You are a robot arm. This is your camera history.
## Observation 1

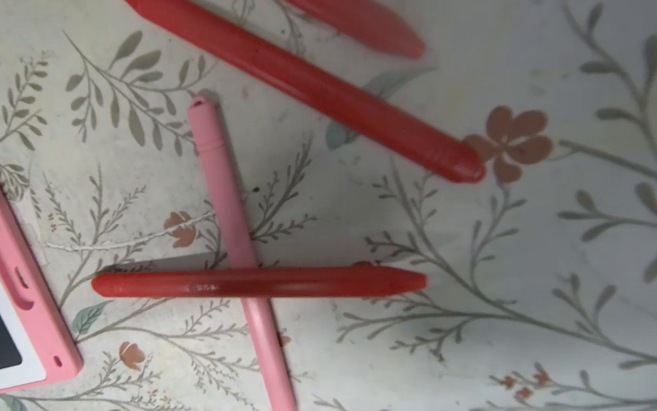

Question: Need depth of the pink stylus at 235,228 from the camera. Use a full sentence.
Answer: The distance between the lens and the pink stylus at 235,228 is 112 mm.

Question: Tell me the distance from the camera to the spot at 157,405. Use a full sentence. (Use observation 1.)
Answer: Along the camera's viewing axis, the spot at 157,405 is 131 mm out.

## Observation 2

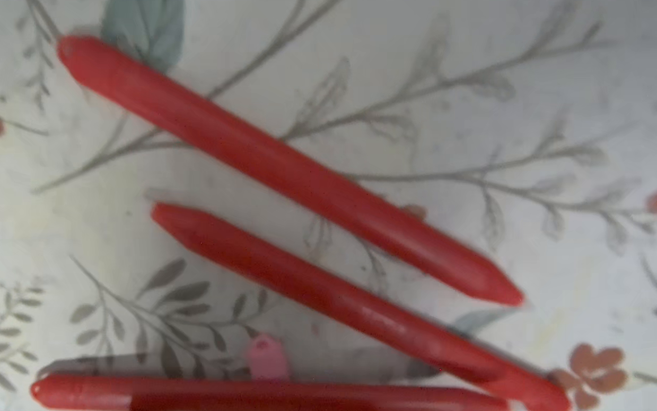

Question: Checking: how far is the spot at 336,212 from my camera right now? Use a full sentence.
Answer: Seen from the camera, the spot at 336,212 lies at a depth of 82 mm.

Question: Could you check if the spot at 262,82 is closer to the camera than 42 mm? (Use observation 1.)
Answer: No.

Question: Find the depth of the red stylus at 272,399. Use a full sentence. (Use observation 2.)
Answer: Seen from the camera, the red stylus at 272,399 lies at a depth of 86 mm.

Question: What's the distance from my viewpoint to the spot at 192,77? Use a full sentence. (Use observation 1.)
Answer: The spot at 192,77 lies at roughly 104 mm from the camera.

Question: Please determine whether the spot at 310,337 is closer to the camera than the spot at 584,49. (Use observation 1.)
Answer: No.

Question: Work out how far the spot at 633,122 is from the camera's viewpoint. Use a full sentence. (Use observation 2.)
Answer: Measured from the camera, the spot at 633,122 is 95 mm away.

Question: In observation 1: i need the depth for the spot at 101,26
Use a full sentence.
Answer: The spot at 101,26 appears at a camera distance of 100 mm.

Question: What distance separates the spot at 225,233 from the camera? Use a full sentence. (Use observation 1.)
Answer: The camera depth at the spot at 225,233 is 113 mm.

